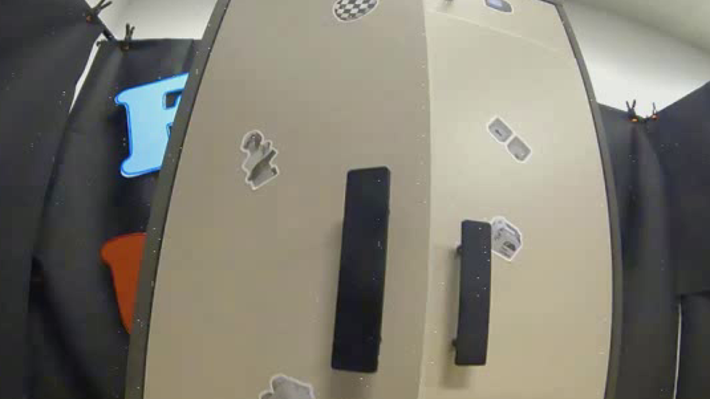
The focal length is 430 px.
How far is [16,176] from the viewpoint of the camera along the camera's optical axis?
649mm

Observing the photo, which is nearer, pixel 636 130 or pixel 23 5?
pixel 23 5

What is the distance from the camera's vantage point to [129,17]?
1515 millimetres

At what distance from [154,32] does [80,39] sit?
76.0 centimetres

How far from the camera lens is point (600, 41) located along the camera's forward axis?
1673mm

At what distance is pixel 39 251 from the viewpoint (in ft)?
2.357

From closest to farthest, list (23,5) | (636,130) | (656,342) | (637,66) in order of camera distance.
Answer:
1. (23,5)
2. (656,342)
3. (636,130)
4. (637,66)

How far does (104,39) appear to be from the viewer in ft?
3.130

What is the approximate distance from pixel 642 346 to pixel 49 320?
4.672 ft

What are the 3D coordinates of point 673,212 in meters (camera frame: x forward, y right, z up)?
(1.022, 0.956, -0.009)

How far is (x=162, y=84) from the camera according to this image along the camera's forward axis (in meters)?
0.926

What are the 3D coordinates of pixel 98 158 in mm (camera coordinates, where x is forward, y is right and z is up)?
(843, -571, 121)

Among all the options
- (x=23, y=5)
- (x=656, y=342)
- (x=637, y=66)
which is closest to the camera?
(x=23, y=5)

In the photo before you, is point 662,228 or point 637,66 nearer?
point 662,228

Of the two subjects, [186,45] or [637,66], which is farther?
[637,66]

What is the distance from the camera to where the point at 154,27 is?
1.507 metres

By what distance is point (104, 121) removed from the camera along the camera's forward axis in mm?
875

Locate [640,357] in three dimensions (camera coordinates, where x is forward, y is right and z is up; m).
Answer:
(0.871, 0.765, -0.438)

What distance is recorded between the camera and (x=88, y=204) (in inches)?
31.41

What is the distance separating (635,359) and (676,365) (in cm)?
19.5

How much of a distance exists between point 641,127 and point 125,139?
1.463 m

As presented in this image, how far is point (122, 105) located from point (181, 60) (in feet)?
0.674

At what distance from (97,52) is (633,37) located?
7.623ft
